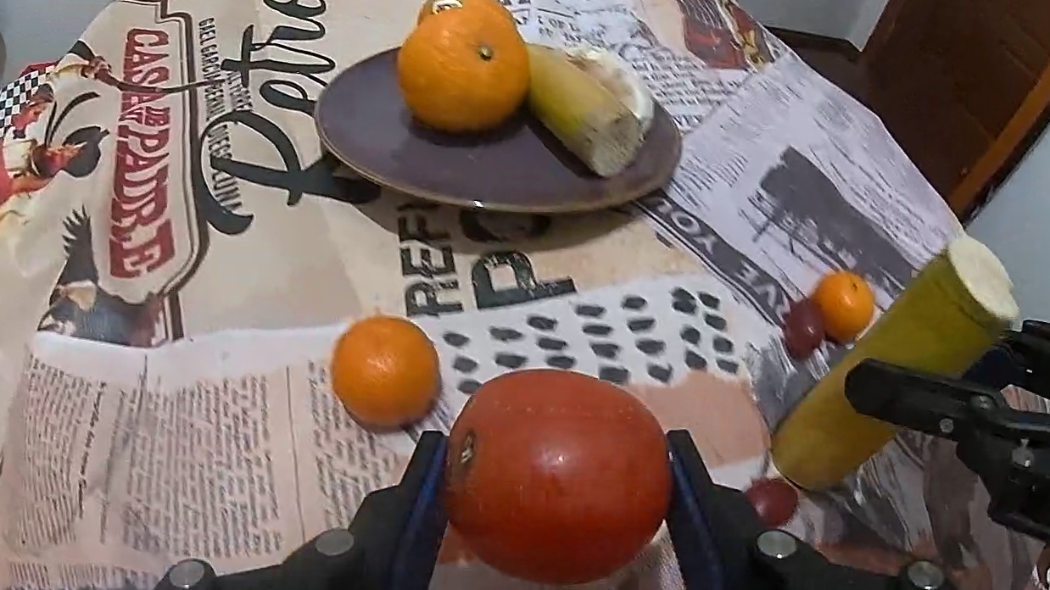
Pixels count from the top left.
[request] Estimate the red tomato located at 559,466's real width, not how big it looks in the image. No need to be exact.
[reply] roughly 4 centimetres
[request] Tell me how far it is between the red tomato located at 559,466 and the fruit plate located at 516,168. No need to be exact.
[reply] roughly 19 centimetres
